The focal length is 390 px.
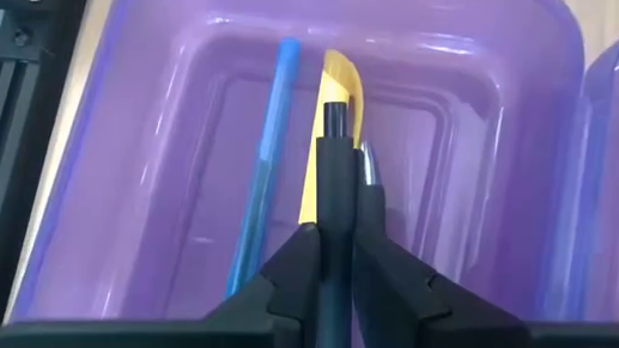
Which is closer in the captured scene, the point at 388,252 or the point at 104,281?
the point at 388,252

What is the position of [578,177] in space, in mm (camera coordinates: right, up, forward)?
(88, -1, 128)

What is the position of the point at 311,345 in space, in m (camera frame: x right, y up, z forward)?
(0.000, -0.032, 0.073)

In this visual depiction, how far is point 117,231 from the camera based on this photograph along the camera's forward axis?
141mm

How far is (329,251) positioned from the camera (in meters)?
0.100

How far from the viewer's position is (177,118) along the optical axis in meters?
0.146

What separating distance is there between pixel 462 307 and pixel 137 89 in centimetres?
13.8

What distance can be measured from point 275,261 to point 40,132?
5.36 inches

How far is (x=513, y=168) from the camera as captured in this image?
0.429 feet

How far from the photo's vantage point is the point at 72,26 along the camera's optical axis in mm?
165

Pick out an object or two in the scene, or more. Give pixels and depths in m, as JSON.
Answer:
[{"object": "black pen", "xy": [332, 182], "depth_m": 0.106}, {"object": "blue pen", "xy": [267, 159], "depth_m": 0.140}, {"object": "yellow pen", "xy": [340, 91], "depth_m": 0.124}]

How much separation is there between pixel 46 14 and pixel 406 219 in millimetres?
166

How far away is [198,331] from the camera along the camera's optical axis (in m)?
0.033

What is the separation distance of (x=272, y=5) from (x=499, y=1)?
0.082 metres

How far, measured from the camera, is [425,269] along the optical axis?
0.249 feet

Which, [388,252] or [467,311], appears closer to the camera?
[467,311]

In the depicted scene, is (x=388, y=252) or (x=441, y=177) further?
(x=441, y=177)

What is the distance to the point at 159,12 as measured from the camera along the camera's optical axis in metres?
0.149
